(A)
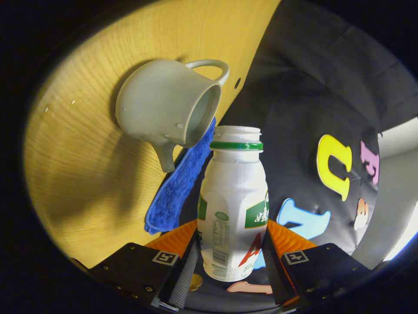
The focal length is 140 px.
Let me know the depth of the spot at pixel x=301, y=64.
approx. 41.2 cm
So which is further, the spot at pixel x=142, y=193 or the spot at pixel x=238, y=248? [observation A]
the spot at pixel x=142, y=193
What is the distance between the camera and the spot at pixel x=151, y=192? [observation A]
approx. 24.8 cm
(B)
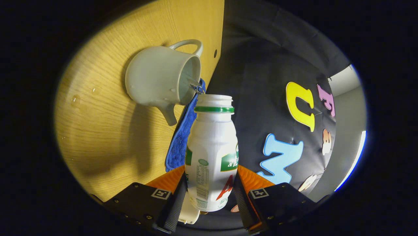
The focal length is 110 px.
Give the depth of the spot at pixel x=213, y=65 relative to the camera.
approx. 49.6 cm
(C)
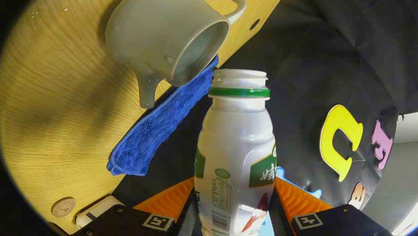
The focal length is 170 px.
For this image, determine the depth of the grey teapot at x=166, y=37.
approx. 7.6 cm
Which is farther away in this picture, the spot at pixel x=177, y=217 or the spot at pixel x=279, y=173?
the spot at pixel x=279, y=173
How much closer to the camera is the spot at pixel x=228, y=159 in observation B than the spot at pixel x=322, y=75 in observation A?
31.8 cm
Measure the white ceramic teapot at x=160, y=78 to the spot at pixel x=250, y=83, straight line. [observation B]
approx. 54.1 cm
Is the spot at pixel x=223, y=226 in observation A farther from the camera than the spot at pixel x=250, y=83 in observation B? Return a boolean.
false
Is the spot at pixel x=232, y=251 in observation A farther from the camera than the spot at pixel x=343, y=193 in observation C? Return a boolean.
false
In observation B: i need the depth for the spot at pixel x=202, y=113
approx. 8.8 cm
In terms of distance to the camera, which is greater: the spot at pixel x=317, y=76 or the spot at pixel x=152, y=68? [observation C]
the spot at pixel x=317, y=76
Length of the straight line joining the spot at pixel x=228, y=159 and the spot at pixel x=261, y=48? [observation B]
approx. 78.9 cm
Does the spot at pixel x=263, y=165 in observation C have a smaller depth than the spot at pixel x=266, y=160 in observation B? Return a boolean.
true
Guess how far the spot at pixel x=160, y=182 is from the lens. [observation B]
approx. 7.7 cm
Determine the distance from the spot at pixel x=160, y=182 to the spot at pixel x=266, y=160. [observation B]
approx. 49.0 cm
